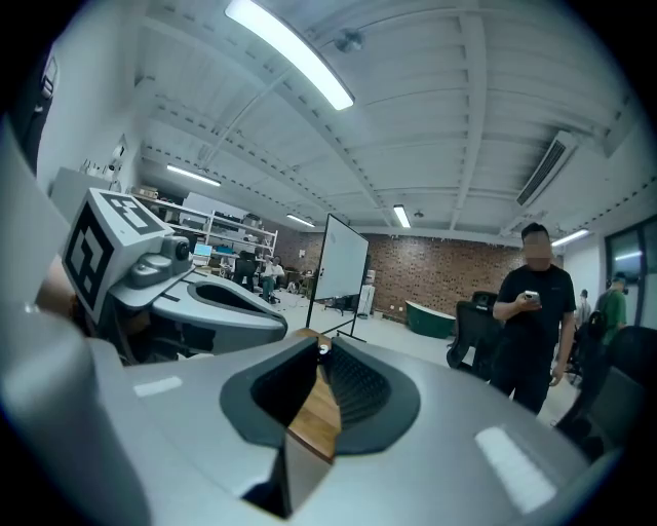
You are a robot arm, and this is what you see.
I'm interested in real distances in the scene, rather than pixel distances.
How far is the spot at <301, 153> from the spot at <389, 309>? roughly 4.48 m
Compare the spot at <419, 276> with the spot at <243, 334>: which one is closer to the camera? the spot at <243, 334>
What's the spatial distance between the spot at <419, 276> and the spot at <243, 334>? roughly 4.75 m
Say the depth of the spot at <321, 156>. roughly 2.34 m
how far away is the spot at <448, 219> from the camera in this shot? roughly 3.49 m
